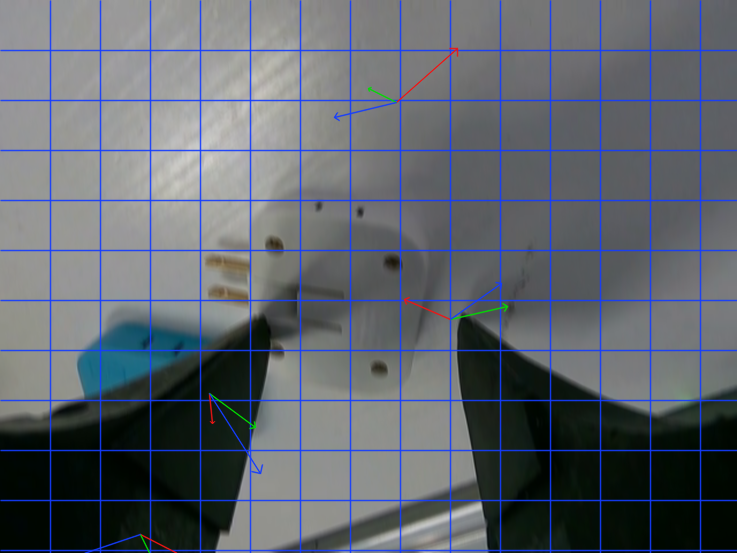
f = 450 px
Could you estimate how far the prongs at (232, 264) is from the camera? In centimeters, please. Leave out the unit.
15.5

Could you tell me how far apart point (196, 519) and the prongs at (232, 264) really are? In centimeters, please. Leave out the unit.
8.3

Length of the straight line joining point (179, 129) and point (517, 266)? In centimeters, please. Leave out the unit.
11.4

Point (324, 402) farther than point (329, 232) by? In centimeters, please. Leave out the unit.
5.2

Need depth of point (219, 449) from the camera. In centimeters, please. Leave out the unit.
10.5

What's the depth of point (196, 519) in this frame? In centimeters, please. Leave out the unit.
9.3

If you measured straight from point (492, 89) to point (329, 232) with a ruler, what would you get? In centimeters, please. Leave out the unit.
5.9

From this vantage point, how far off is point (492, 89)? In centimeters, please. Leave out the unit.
12.0

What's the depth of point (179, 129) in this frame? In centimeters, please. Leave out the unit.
13.9

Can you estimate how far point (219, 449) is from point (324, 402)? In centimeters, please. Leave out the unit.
8.1

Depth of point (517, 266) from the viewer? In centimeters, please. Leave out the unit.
14.3

